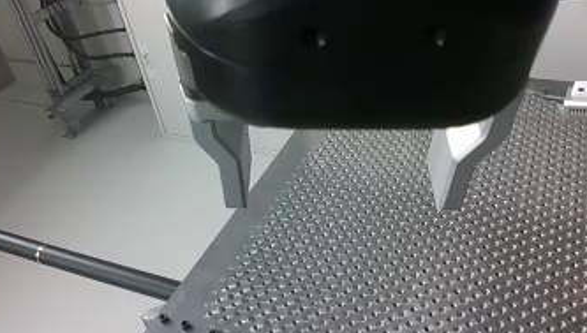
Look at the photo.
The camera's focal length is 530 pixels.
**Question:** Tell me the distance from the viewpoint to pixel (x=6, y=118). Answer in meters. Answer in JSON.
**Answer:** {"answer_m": 2.54}

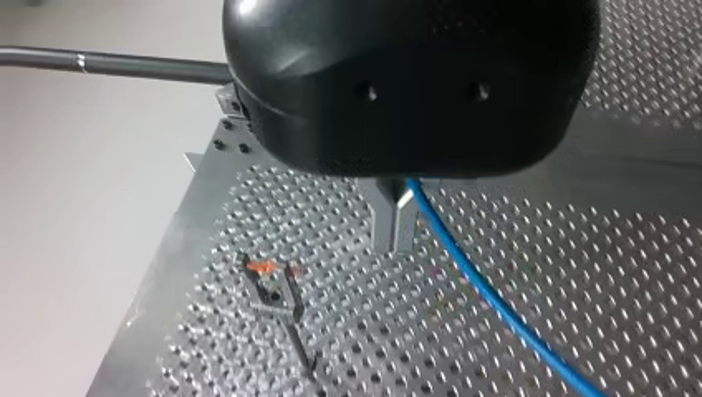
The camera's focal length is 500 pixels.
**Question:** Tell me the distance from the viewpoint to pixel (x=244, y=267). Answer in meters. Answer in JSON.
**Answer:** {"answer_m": 0.28}

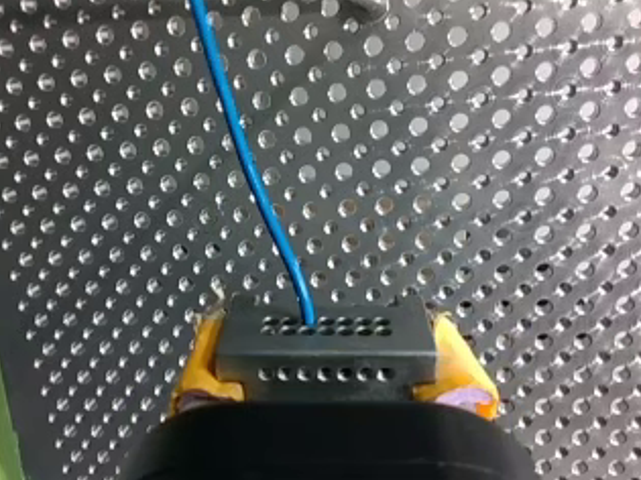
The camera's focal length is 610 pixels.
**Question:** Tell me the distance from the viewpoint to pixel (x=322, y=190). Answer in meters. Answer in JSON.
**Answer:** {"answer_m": 0.33}

